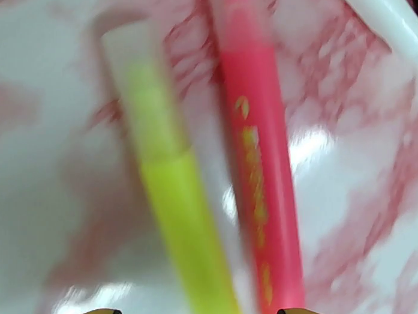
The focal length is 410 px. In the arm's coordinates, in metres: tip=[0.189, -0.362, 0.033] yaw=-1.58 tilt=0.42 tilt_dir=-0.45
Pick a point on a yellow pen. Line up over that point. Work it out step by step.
Yellow pen: at (186, 214)
Going straight down, the gripper lands at: (158, 265)
Error right in the picture ≈ 0.006 m
Error up in the picture ≈ 0.021 m
Picture right, in the arm's axes = (cos(yaw), sin(yaw)) = (cos(-1.58), sin(-1.58)) = (-0.009, -1.000)
Picture up, in the arm's axes = (-sin(yaw), cos(yaw)) = (1.000, -0.009)
Move = error right × picture right + error up × picture up = 0.006 × (-0.009, -1.000) + 0.021 × (1.000, -0.009) = (0.021, -0.006) m
New position = tip + move = (0.189, -0.362) + (0.021, -0.006) = (0.210, -0.368) m
Length of the move = √(0.021² + (-0.006)²) = 0.022 m
Lined up to begin with (within 0.02 m)? 0.022 ≥ 0.02, so no
